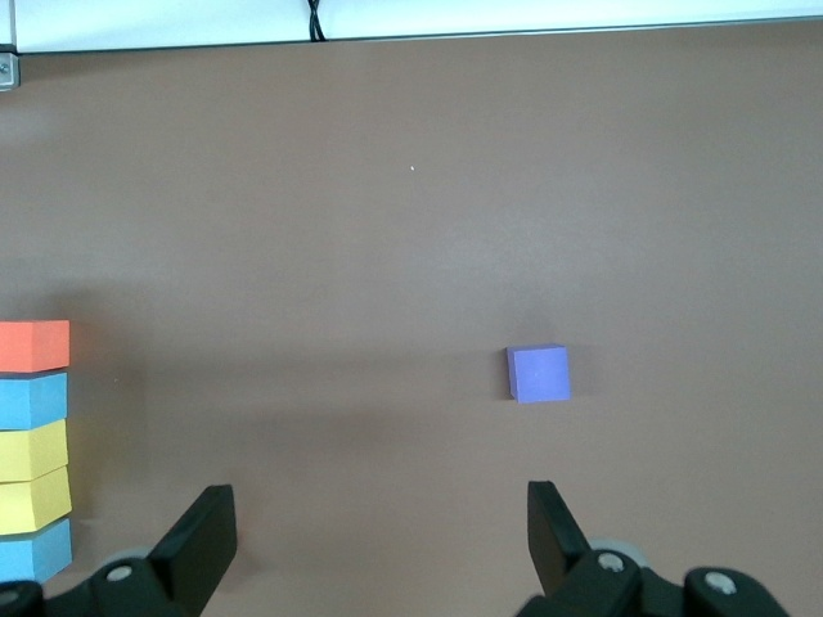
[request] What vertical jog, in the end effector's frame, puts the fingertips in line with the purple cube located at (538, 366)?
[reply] Down 5.0 cm
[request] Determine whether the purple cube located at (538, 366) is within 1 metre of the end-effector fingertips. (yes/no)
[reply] Yes
